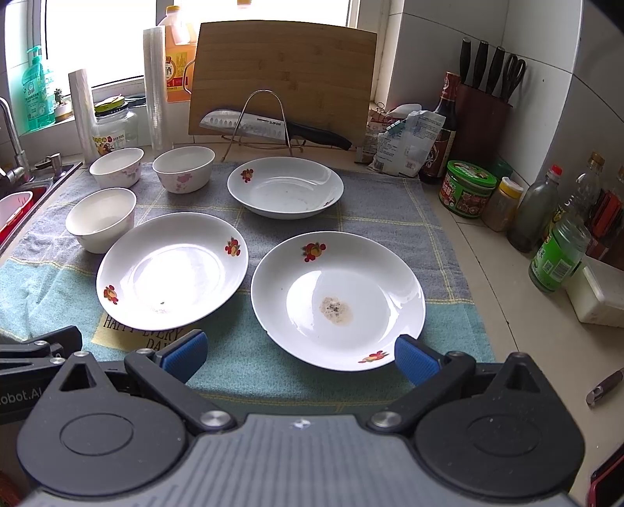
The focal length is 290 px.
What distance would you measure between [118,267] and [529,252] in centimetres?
66.2

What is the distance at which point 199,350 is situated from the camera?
11.8 centimetres

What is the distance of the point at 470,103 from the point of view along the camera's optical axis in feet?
1.429

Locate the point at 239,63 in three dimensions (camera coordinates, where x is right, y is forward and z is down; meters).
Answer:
(-0.120, 0.449, -0.393)

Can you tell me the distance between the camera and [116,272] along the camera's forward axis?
0.982 feet

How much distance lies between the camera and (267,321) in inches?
10.57

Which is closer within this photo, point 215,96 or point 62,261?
point 62,261

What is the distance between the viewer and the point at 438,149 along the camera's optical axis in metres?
0.496

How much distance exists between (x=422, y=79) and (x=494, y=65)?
17.5cm

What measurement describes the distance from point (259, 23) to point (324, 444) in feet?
2.055

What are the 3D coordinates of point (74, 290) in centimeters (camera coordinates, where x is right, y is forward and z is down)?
(-29.3, 29.0, 2.9)

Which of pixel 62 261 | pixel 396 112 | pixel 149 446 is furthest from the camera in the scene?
pixel 396 112

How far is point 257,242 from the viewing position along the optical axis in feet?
1.239

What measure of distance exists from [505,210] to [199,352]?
21.20 inches

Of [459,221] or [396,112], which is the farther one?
[396,112]

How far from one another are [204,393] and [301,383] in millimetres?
89

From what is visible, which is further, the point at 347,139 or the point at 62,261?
the point at 347,139

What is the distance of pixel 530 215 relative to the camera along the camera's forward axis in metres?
0.385

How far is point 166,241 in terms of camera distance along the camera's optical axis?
350 millimetres

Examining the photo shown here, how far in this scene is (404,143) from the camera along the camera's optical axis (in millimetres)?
502

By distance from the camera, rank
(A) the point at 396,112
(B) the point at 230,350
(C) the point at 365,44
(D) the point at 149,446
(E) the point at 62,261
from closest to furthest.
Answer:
(D) the point at 149,446, (B) the point at 230,350, (E) the point at 62,261, (C) the point at 365,44, (A) the point at 396,112

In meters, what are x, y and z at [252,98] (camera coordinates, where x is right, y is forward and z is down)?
(-0.093, 0.480, -0.322)

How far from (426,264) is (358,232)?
0.349 ft
